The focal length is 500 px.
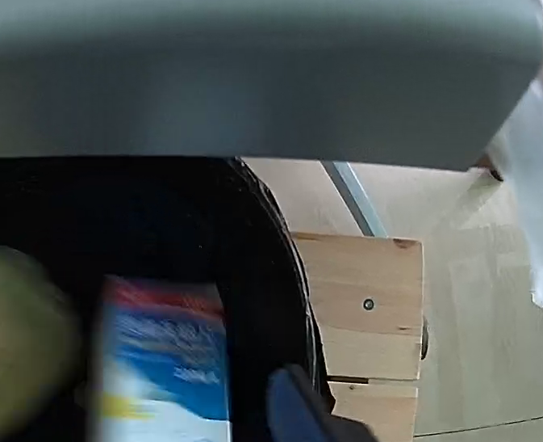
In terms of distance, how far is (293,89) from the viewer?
68 mm

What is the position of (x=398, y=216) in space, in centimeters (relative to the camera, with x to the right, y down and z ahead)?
(24.4, -1.2, 93.0)

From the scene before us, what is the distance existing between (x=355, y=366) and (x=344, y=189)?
427 millimetres

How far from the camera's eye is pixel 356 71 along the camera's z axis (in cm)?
6.3

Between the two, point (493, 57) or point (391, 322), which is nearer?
point (493, 57)

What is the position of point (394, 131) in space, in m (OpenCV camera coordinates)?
(0.020, -0.014, 0.076)

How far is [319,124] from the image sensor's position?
7.6cm

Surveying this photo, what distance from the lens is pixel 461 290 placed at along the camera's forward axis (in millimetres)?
885

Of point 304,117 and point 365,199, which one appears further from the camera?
point 365,199

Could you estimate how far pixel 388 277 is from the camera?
0.43 meters

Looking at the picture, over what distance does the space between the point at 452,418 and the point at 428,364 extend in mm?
111

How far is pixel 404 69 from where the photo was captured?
62 millimetres

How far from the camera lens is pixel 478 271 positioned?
896mm

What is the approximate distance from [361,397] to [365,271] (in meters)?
0.11

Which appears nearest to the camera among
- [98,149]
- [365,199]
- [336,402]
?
[98,149]

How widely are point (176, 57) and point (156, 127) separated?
1.9 centimetres

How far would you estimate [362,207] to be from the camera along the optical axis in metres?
0.79

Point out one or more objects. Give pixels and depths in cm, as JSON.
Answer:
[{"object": "black-lined trash bin", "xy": [283, 294], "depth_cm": 18.2}, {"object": "wooden block", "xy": [364, 325], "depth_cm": 41.4}]
